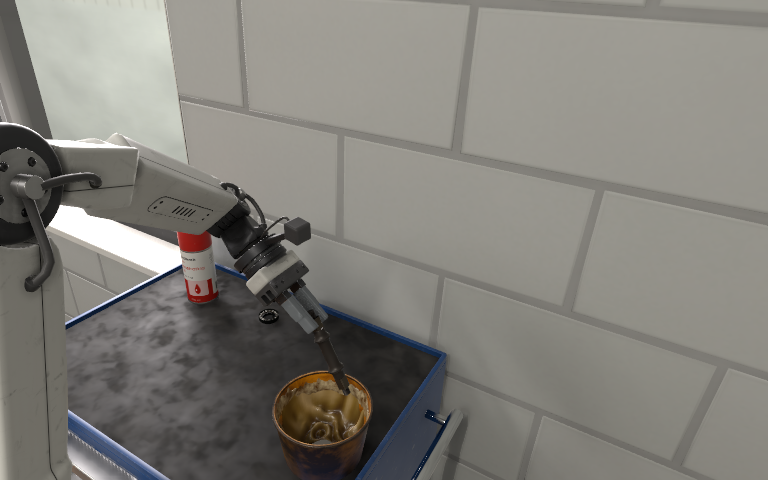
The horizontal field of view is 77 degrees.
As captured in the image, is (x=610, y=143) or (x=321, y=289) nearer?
(x=610, y=143)

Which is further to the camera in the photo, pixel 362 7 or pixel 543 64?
pixel 362 7

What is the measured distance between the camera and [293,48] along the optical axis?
863 mm

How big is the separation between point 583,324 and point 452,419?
290mm

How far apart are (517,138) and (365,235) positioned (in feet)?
1.159

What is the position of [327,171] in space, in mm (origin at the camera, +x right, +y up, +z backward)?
(-109, 132, -934)

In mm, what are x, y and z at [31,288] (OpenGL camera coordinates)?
(-226, -31, -312)

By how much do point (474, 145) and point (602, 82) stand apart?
0.656 ft

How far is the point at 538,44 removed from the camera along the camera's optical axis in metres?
0.665

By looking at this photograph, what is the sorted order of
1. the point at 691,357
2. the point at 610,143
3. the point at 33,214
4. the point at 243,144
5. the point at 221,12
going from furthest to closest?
the point at 243,144 → the point at 221,12 → the point at 691,357 → the point at 610,143 → the point at 33,214

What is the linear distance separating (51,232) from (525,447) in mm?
1496

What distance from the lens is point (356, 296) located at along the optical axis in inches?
40.36

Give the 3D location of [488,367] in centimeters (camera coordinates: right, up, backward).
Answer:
(19.8, -24.2, -92.4)

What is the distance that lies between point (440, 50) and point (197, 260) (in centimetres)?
63.2

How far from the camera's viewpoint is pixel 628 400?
2.646ft

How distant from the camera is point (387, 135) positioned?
83.7 centimetres

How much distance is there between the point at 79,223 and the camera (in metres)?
1.526

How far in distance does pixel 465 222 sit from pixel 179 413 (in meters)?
0.565

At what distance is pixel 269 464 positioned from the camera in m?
0.713

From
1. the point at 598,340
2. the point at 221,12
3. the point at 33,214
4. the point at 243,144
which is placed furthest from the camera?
the point at 243,144

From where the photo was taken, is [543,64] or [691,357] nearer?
[543,64]

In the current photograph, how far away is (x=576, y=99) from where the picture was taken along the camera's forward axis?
668mm

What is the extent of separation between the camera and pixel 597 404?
2.751 feet
